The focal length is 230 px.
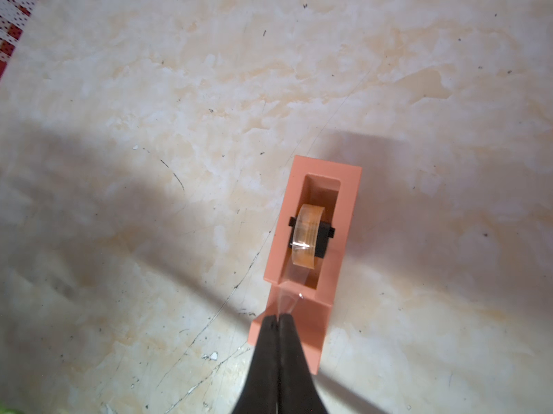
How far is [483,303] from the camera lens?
160 millimetres

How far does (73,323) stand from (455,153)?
1.301 ft

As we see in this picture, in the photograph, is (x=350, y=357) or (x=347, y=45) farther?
(x=347, y=45)

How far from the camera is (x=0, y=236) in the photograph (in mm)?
308

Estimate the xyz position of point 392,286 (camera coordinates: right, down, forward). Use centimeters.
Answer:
(8.7, 5.6, 17.6)

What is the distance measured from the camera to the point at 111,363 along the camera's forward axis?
0.230 meters

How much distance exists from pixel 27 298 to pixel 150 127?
0.787 feet

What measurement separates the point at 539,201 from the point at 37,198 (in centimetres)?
51.5

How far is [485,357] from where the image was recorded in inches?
6.10

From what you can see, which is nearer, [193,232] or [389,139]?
[389,139]

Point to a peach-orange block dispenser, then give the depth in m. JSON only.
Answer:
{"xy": [311, 193], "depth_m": 0.159}

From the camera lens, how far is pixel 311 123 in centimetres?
21.6

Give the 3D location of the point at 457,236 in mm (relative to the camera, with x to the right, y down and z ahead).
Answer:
(133, 20, 170)

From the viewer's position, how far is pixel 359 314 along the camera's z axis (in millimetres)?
179

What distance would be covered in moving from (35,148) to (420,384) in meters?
0.502

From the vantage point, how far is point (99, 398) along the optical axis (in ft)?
0.744

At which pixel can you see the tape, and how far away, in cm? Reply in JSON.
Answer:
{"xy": [308, 236], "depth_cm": 13.7}

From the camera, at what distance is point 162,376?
21.3cm
